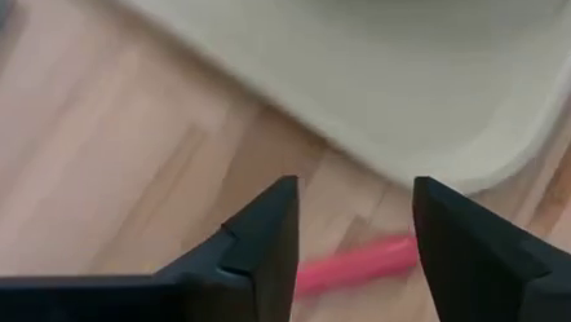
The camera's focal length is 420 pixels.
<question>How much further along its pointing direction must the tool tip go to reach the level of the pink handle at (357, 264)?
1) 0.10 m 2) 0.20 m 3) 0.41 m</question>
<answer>1</answer>
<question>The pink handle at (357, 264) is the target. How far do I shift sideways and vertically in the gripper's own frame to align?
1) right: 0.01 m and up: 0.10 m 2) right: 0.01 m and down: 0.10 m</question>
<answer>2</answer>
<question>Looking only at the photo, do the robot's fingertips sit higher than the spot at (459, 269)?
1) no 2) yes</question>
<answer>2</answer>
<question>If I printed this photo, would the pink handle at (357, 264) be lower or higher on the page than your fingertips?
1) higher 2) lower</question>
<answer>2</answer>
